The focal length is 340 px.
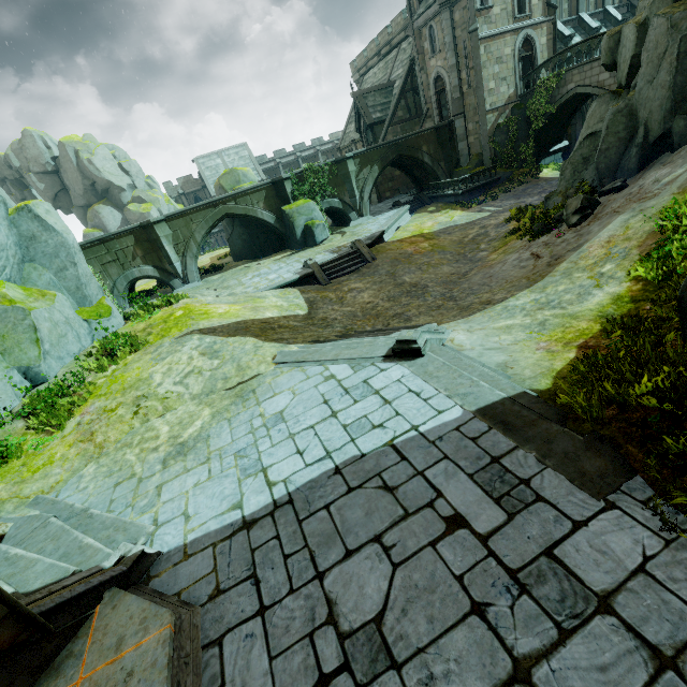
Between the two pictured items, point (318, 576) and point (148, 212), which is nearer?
point (318, 576)

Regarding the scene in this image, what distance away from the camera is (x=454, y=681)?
2900 mm

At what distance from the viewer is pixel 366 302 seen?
1432cm

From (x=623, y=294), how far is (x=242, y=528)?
902 centimetres

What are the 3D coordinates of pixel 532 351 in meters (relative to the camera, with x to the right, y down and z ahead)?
(4.13, 0.18, 7.48)

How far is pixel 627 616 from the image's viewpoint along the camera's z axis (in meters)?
2.93

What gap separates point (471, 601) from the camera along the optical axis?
3.35m

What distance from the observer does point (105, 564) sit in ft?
15.6

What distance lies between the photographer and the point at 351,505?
15.5ft

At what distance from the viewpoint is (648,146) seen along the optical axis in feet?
36.2

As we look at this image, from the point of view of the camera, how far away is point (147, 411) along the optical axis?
350 inches

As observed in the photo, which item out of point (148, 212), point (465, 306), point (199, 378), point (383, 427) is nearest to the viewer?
point (383, 427)

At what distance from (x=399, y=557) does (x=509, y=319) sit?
23.8 ft

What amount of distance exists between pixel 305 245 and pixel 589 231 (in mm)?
18043

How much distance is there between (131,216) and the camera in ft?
153

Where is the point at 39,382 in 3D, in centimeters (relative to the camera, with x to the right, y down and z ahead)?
(-966, 124, 1091)

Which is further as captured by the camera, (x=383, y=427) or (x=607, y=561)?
(x=383, y=427)

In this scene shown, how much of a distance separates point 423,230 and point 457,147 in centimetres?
1169

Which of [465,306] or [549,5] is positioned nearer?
[465,306]

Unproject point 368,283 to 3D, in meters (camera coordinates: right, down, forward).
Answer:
(1.18, -2.79, 16.11)

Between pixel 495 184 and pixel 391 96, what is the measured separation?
16318mm

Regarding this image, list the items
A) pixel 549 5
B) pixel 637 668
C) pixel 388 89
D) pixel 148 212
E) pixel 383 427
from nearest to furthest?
pixel 637 668 → pixel 383 427 → pixel 549 5 → pixel 388 89 → pixel 148 212

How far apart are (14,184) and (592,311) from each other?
75.9m
